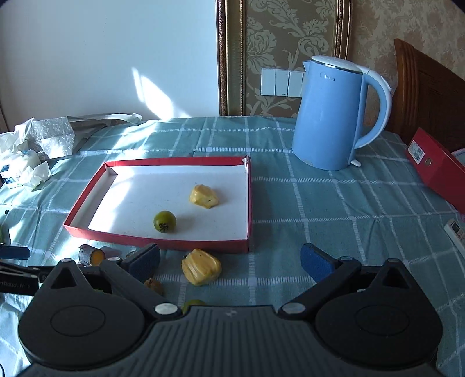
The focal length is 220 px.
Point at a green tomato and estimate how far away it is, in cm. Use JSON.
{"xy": [163, 220], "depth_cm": 30.4}
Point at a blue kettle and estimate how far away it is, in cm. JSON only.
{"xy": [327, 140], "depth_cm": 40.7}
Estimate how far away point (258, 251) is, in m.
0.303
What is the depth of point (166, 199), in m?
0.375
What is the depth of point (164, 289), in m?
0.259
